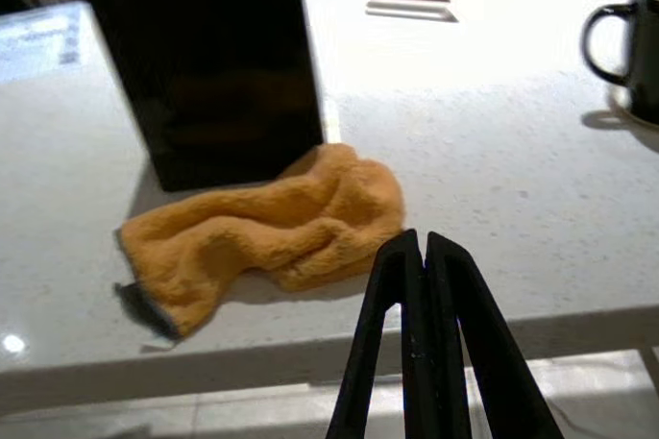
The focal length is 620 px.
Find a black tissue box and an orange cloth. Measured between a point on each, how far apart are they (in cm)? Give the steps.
Black tissue box: pixel (214, 60), depth ≈ 39.5 cm
Orange cloth: pixel (262, 236), depth ≈ 36.6 cm
Offset across the image ≈ 12.1 cm
Depth offset = 39.5 - 36.6 = 2.9 cm
Distance = √(offset across the image² + depth offset²) = √(12.1² + 2.9²) = 12.4 cm
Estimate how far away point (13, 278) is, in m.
0.408
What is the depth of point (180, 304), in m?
0.355
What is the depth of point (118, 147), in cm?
51.8
